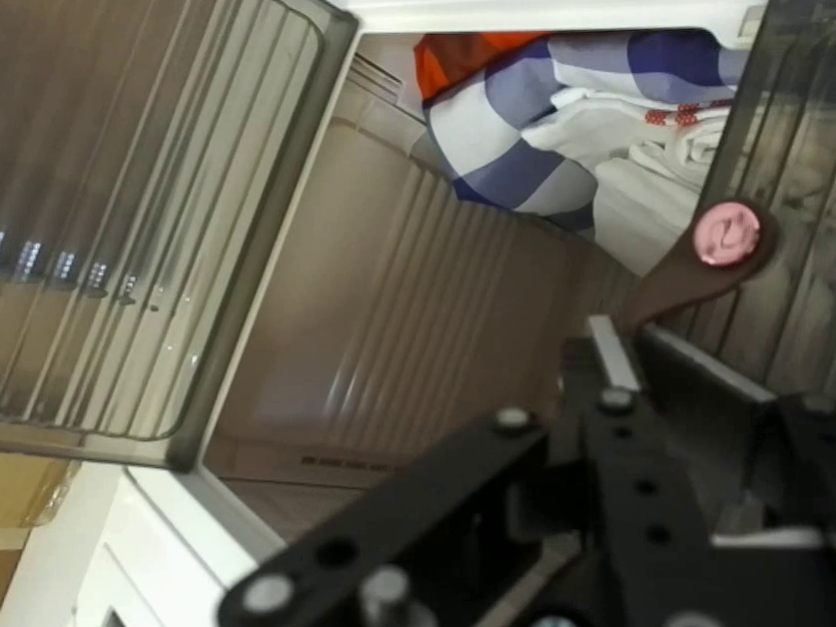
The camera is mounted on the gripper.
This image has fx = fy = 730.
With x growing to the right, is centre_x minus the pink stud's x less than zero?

Yes

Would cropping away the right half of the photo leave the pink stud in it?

No

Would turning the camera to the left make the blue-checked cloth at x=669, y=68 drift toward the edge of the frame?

Yes

